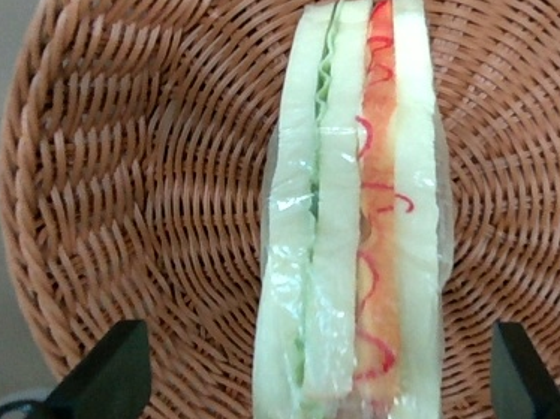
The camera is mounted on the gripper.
What do the fingertips have to move, sideways, up/down and forward/back, to reach the sandwich at (357, 228)?
Right: 0.9 centimetres, up: 3.1 centimetres, back: 0.3 centimetres.
